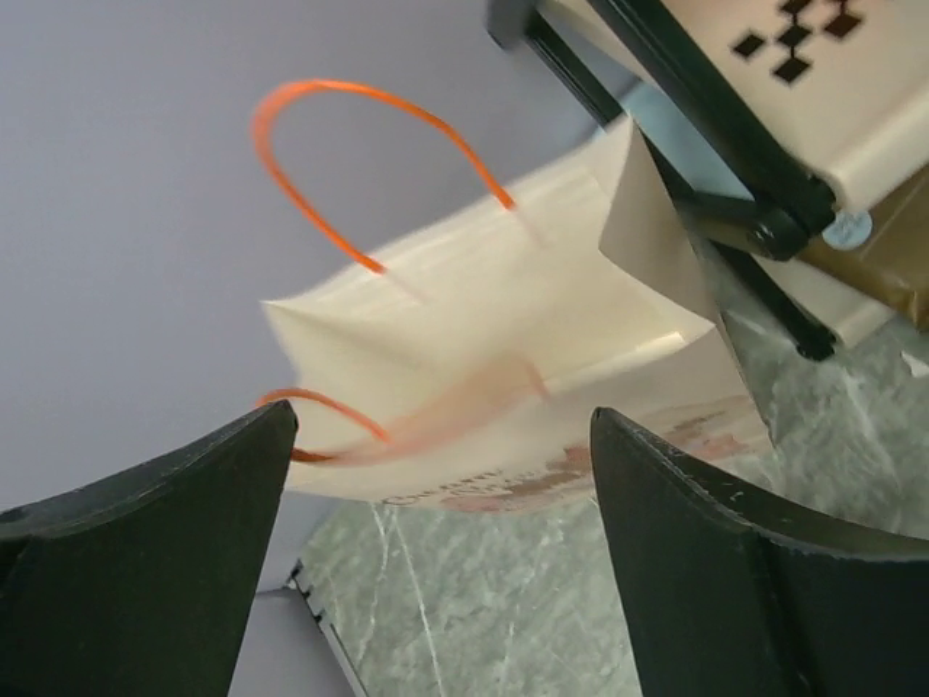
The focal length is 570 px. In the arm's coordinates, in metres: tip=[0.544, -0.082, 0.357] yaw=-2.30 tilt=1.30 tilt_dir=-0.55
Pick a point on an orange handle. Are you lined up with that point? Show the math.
Orange handle: at (288, 93)
Spot straight below the gripper: (707, 519)
Error right in the image ≈ -0.139 m
Error up in the image ≈ 0.217 m
Image right, in the arm's axes = (cos(yaw), sin(yaw)) = (cos(-2.30), sin(-2.30)) = (-0.666, -0.746)
Image up, in the arm's axes = (-sin(yaw), cos(yaw)) = (0.746, -0.666)
Move = error right · image right + error up · image up = -0.139 · (-0.666, -0.746) + 0.217 · (0.746, -0.666) = (0.254, -0.041) m
Target = tip + move = (0.544, -0.082) + (0.254, -0.041) = (0.798, -0.123) m
Length of the move = √(0.254² + (-0.041)²) = 0.257 m
Lined up (within 0.02 m)? 0.257 ≥ 0.02, so no
